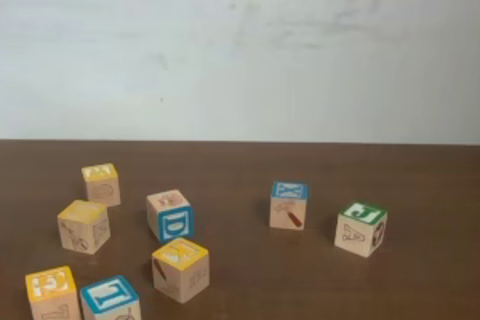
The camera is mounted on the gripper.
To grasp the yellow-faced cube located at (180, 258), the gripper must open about 1.6 in.
